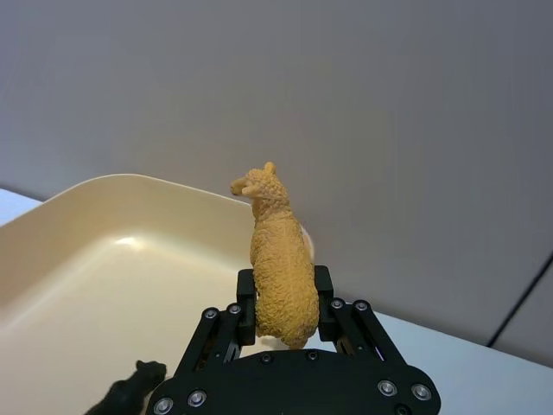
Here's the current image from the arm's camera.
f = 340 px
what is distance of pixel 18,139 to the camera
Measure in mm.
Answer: 397
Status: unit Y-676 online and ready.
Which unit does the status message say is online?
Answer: The status message says unit Y-676 is online.
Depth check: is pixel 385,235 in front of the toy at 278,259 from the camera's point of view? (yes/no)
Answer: no
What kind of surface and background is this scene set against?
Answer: The scene is set on a white surface with a plain gray wall or panel behind it.
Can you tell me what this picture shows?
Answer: A black robotic gripper is holding a woolly, yellowish-tan toy animal in front of a cream-colored tray, with a plain gray backdrop behind.
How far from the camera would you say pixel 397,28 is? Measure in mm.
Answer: 187
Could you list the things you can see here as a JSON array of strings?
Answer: ["woolly yellowish-tan toy animal", "black gripper", "cream-colored tray", "dark object at the bottom edge", "white surface", "gray wall or panel"]
